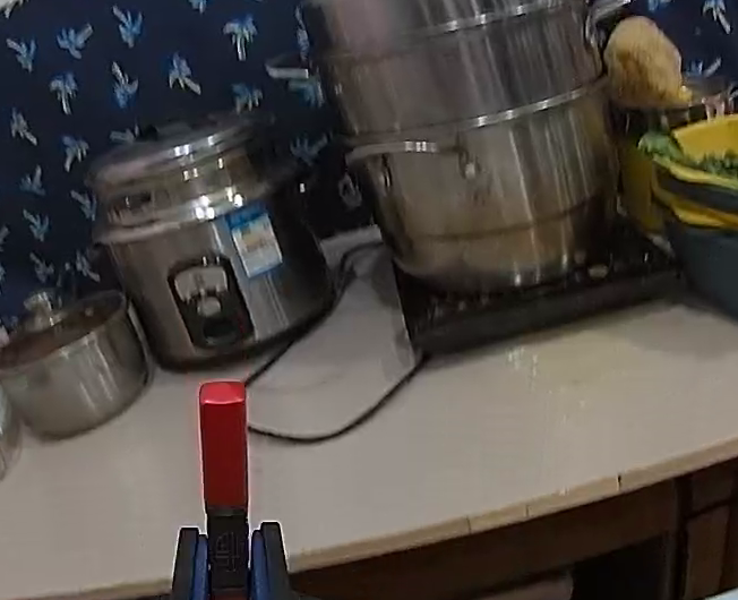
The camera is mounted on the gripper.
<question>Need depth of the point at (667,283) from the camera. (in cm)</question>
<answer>66.7</answer>
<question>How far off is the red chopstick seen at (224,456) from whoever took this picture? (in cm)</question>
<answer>11.1</answer>
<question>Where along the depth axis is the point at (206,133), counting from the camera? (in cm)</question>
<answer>72.3</answer>
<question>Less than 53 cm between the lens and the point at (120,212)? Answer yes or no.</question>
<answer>no</answer>
